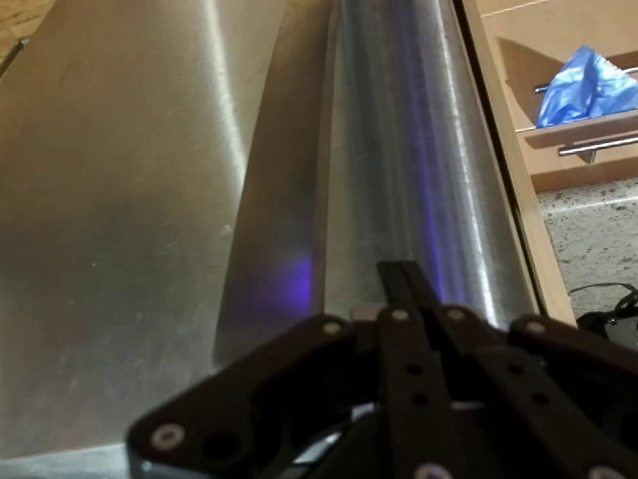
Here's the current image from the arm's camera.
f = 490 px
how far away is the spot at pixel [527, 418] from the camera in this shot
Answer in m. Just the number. 0.084
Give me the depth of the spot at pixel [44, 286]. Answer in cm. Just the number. 48.2
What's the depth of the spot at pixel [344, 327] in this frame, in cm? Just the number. 12.0
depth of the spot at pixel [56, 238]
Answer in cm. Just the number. 52.2
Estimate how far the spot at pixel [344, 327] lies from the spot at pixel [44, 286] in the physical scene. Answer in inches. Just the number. 18.1
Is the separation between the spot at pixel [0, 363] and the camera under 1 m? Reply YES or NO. YES
